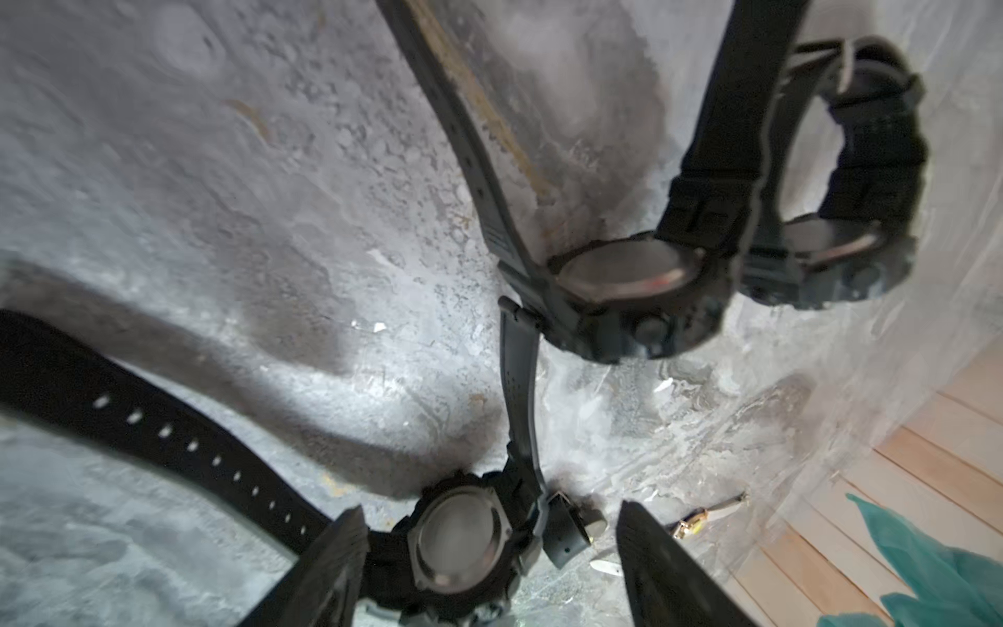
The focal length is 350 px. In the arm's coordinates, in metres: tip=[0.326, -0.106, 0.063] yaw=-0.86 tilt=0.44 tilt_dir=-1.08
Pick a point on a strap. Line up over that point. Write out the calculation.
Strap: at (148, 429)
Where the gripper would land: (438, 397)
Gap right in the picture: about -0.072 m
Gap up in the picture: about 0.030 m (measured parallel to the ground, though from here the point appears below the landing spot)
Picture right, in the arm's axes = (cos(yaw), sin(yaw)) = (cos(-0.86), sin(-0.86)) = (0.652, -0.758)
Picture up, in the arm's axes = (-sin(yaw), cos(yaw)) = (0.758, 0.652)
Move = gap right * picture right + gap up * picture up = -0.072 * (0.652, -0.758) + 0.030 * (0.758, 0.652) = (-0.024, 0.074) m
Target = tip + move = (0.326, -0.106) + (-0.024, 0.074) = (0.302, -0.032) m
Distance to move = sqrt((-0.024)^2 + 0.074^2) = 0.078 m
Lined up before the move (within 0.02 m)? 0.078 >= 0.02, so no
